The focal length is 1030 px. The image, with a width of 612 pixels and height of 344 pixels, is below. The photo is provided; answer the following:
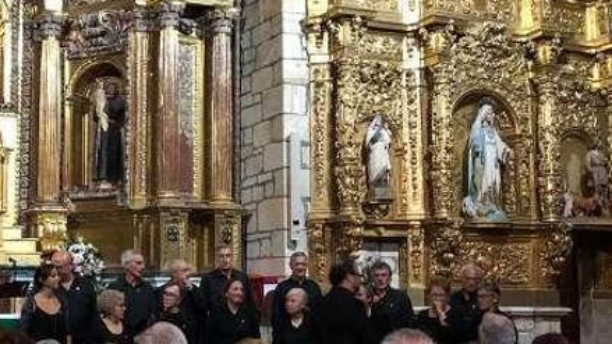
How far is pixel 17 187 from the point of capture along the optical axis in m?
13.2

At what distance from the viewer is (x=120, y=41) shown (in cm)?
1300

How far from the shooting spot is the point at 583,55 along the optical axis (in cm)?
1418

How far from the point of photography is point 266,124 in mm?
12543

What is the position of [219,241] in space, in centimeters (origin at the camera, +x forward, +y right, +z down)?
(1251, -105, 85)

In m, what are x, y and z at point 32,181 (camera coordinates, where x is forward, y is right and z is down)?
(13.23, -3.58, 0.12)

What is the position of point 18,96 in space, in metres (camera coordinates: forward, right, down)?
(13.48, -3.83, -1.01)

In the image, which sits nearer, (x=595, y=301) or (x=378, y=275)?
(x=378, y=275)

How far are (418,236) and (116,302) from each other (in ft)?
18.6

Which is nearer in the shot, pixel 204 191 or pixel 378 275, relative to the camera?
pixel 378 275

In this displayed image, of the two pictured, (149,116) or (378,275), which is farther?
(149,116)

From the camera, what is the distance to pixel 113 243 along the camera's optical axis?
1283cm

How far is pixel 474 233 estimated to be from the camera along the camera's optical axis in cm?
1273

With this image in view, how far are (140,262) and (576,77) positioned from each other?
771 cm

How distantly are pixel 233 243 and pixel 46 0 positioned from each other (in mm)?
4032

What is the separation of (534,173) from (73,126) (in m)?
6.00

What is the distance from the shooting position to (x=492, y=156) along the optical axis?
42.7 feet

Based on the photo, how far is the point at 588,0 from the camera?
14311mm

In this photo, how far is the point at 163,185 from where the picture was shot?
40.5 feet

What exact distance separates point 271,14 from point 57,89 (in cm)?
305

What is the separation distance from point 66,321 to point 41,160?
5819mm
